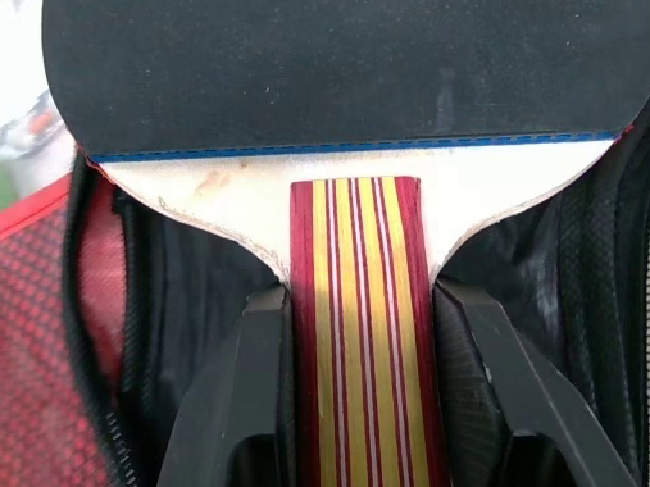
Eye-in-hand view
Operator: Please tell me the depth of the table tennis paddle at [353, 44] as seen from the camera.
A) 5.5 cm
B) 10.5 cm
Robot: B
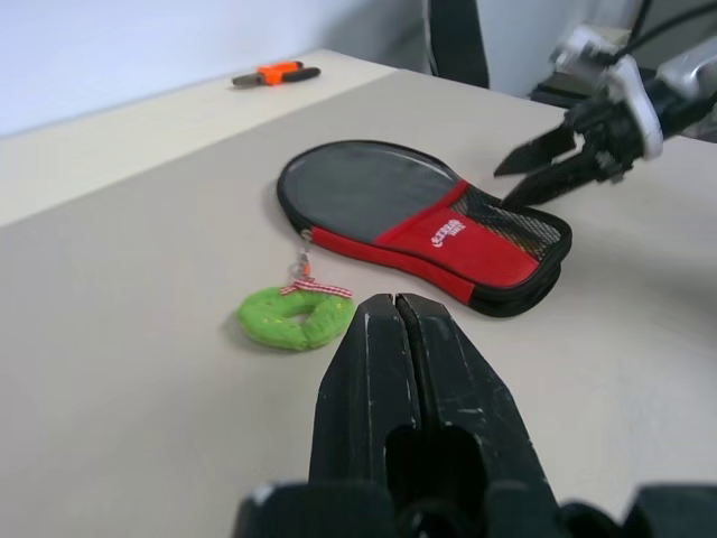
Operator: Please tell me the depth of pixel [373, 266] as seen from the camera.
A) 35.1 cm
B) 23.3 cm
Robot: A
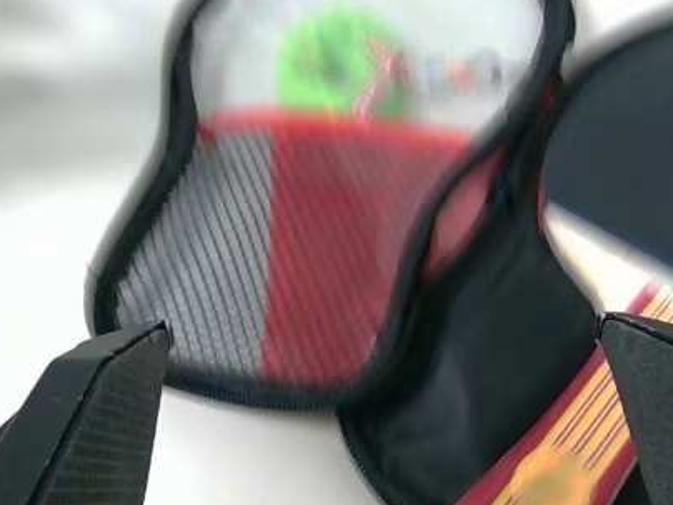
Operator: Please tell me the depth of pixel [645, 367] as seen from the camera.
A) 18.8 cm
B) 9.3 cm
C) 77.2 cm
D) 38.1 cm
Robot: B
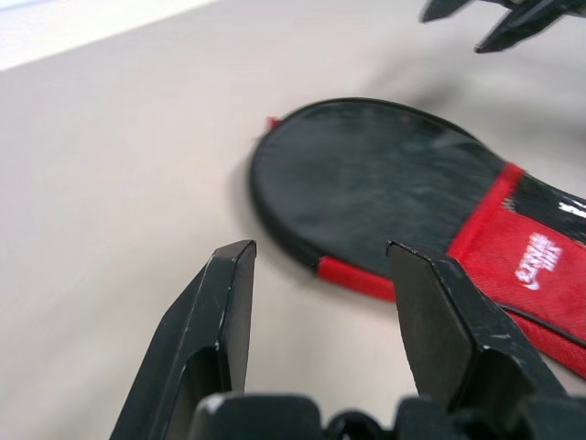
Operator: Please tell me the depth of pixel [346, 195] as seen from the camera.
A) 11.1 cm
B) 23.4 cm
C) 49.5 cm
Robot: B
